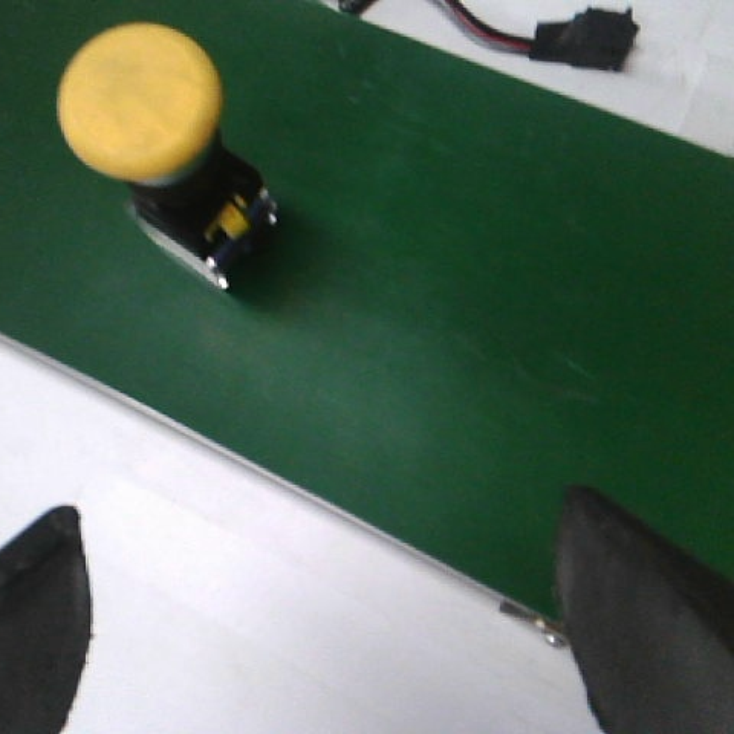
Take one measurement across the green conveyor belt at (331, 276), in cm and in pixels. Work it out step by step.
True size ≈ 14.8 cm
Edge pixels: (262, 464), (418, 44)
Size in pixels = sqrt((418 - 262)^2 + (464 - 44)^2) = 448 px
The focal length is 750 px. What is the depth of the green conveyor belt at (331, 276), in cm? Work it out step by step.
Distance from the camera = focal length * true size / size in pixels = 750 * 14.8 / 448 = 24.8 cm
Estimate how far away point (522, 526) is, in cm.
21.3
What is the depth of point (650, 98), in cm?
31.8
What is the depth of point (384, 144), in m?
0.247
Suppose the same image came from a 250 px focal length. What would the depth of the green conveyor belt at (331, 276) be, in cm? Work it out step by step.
Distance from the camera = focal length * true size / size in pixels = 250 * 14.8 / 448 = 8.3 cm
